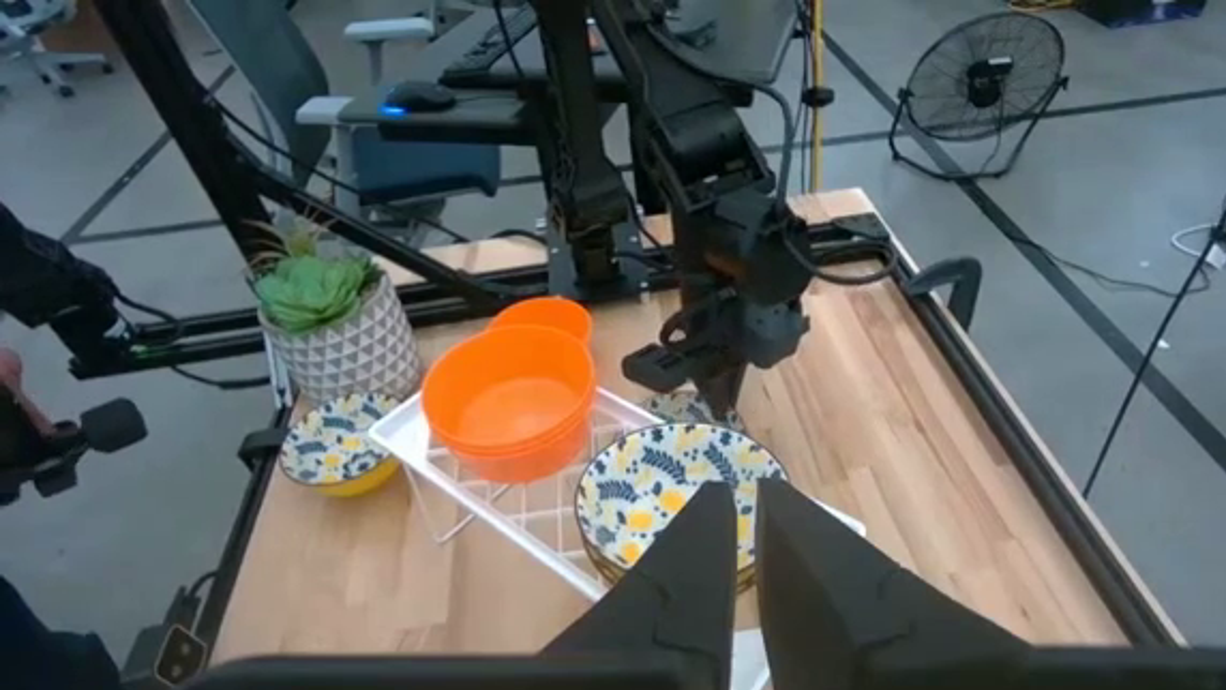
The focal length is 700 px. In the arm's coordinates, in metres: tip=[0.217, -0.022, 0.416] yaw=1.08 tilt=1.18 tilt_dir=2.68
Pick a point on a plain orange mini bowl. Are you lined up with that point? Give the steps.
Plain orange mini bowl: at (506, 397)
Going straight down, the gripper lands: below the picture
Offset right in the picture ≈ -0.158 m
Offset up in the picture ≈ 0.312 m
Picture right, in the arm's axes = (cos(yaw), sin(yaw)) = (cos(1.08), sin(1.08)) = (0.471, 0.882)
Picture up, in the arm's axes = (-sin(yaw), cos(yaw)) = (-0.882, 0.471)
Move = offset right × picture right + offset up × picture up = -0.158 × (0.471, 0.882) + 0.312 × (-0.882, 0.471) = (-0.350, 0.008) m
Target = tip + move = (0.217, -0.022) + (-0.350, 0.008) = (-0.133, -0.014) m
Length of the move = √((-0.350)² + 0.008²) = 0.350 m
Lined up (within 0.02 m)? 0.350 ≥ 0.02, so no
